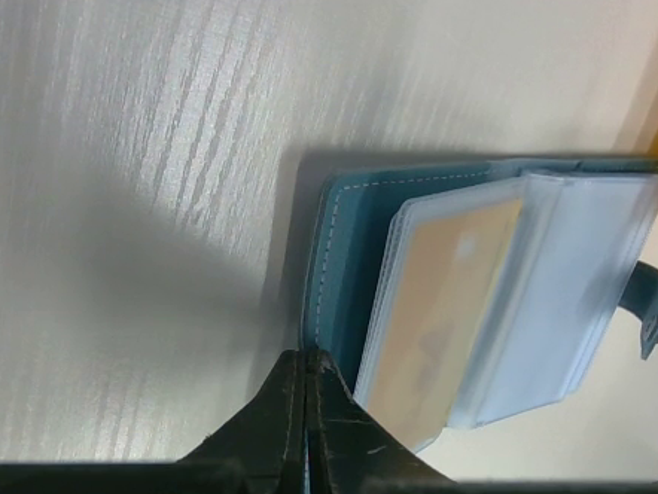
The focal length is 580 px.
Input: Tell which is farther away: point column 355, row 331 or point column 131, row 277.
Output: That's point column 355, row 331.
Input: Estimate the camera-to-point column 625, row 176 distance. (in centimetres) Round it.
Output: It's 20 cm away.
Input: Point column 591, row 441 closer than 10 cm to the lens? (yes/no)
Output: no
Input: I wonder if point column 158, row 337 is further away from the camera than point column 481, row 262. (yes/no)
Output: no
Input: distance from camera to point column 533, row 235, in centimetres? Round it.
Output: Point column 533, row 235 sits about 18 cm away.
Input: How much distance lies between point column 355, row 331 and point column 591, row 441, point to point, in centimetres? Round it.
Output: My estimate is 23 cm.
